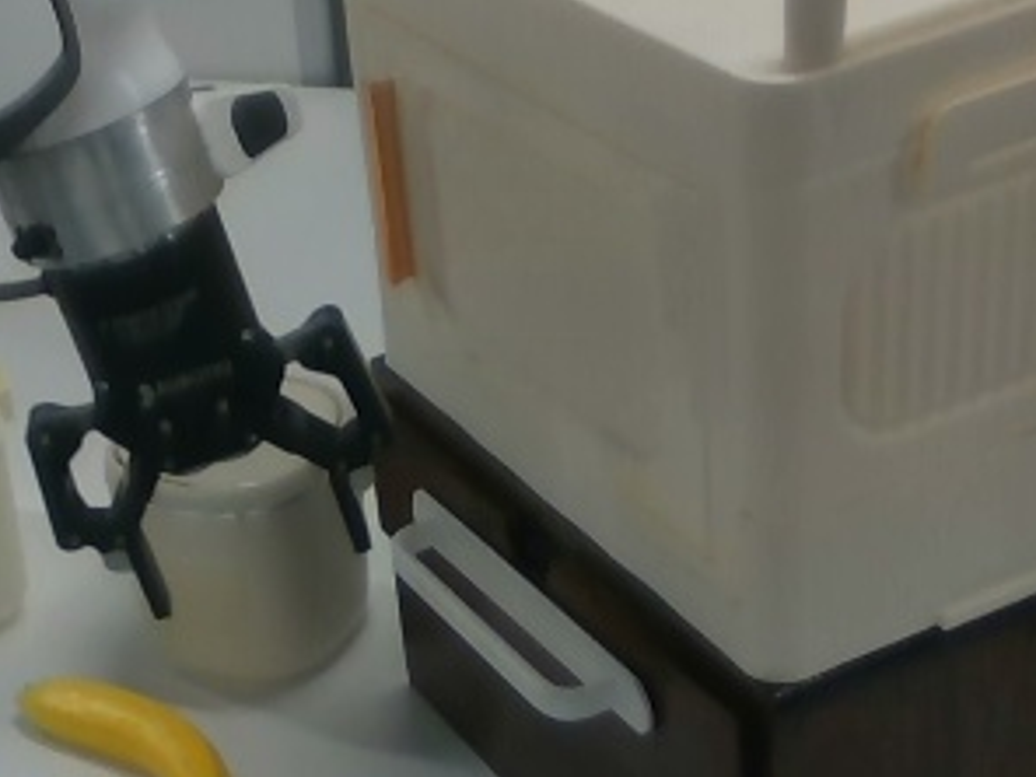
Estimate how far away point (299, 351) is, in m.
0.87
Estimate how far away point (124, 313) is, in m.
0.83
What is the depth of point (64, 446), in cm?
88.7
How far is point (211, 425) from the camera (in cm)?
87.9
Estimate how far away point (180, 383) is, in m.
0.87
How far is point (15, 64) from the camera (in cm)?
73.4
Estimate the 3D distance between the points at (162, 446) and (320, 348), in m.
0.08
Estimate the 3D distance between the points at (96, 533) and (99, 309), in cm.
11.2
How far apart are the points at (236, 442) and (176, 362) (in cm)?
5.8
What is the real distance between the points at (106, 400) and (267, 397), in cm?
6.6
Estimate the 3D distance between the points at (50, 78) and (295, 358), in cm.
17.6
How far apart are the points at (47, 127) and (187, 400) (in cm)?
13.6
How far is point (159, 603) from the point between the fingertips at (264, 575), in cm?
4.8
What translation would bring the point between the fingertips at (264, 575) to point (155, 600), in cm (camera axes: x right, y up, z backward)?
-4.7, -1.0, 1.0
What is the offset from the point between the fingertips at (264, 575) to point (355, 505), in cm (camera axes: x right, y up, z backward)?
3.9, 3.0, 2.4
